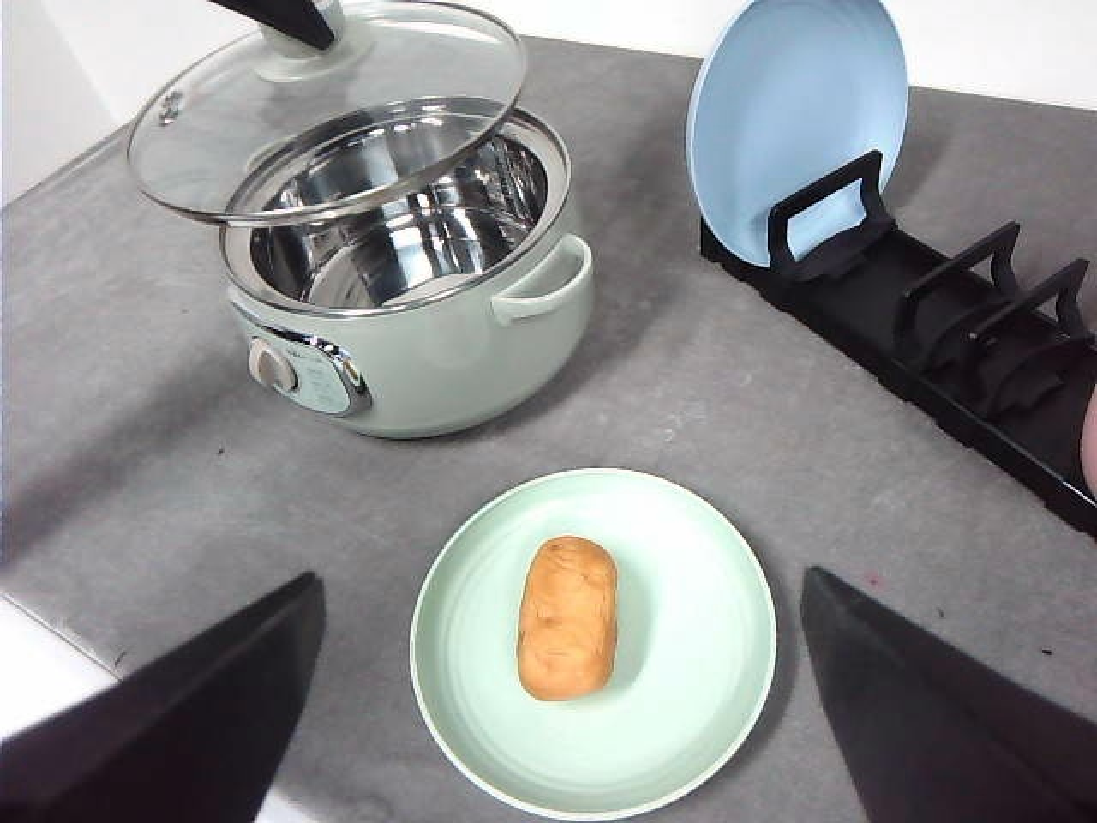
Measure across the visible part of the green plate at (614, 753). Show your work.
Real size ≈ 19.8 cm
Edge pixels: (410, 643), (775, 643)
Apparent size = 775 − 410 = 365 px
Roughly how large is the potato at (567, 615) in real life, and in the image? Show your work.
Real size ≈ 8.4 cm
Edge pixels: (567, 537), (567, 698)
Apparent size = 698 − 537 = 161 px
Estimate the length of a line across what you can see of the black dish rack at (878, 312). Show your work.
Real size ≈ 13.0 cm
Edge pixels: (890, 390), (1013, 223)
Apparent size = √((1013 − 890)² + (390 − 223)²) = 207 px
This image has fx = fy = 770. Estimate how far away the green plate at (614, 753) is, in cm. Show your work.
Depth = focal length × real size ÷ apparent size = 770 × 19.8 ÷ 365 = 41.8 cm
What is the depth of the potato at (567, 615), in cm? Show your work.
Depth = focal length × real size ÷ apparent size = 770 × 8.4 ÷ 161 = 40.2 cm
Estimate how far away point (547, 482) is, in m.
0.489
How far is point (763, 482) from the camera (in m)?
0.498
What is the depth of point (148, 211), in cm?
79.4
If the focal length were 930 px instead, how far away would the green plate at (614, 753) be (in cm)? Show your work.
Depth = focal length × real size ÷ apparent size = 930 × 19.8 ÷ 365 = 50.4 cm
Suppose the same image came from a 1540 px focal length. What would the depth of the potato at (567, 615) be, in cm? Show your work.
Depth = focal length × real size ÷ apparent size = 1540 × 8.4 ÷ 161 = 80.3 cm
